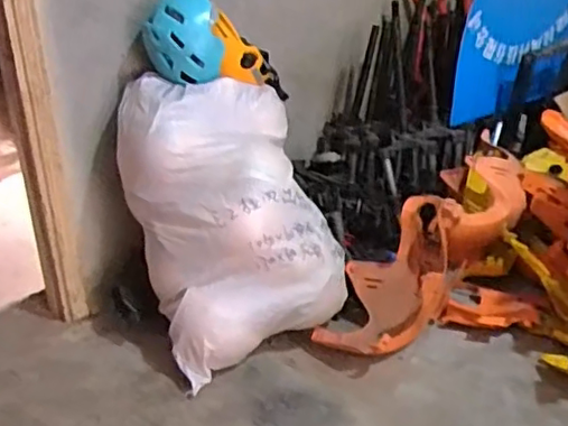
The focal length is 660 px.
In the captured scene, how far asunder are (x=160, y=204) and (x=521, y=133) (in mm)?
1334

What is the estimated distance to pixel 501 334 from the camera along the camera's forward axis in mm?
1751

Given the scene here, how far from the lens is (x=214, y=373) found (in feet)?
5.095

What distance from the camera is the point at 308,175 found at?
185.3 centimetres

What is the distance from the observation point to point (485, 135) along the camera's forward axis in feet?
6.680

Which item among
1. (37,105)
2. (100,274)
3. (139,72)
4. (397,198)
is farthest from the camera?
(397,198)

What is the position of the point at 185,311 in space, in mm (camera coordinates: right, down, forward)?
(-221, 220, 1479)

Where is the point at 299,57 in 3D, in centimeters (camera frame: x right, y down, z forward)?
(4.4, -44.5, 191.6)

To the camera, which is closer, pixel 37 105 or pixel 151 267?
pixel 37 105

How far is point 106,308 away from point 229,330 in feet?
1.322

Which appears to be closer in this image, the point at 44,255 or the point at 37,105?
the point at 37,105

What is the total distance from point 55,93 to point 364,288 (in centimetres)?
91.0

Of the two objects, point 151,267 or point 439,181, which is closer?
point 151,267

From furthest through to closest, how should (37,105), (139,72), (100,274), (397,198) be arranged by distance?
(397,198) > (100,274) > (139,72) > (37,105)

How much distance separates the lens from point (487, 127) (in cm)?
208.1

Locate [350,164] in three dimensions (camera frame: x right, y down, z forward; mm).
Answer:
(191, -142, 1958)

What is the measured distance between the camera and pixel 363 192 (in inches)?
76.37

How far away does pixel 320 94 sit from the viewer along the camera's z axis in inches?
79.57

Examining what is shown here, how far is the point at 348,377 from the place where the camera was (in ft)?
5.132

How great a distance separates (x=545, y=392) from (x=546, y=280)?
27.7 centimetres

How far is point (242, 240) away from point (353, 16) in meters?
0.881

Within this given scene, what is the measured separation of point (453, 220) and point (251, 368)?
2.095ft

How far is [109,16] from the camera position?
141.8 cm
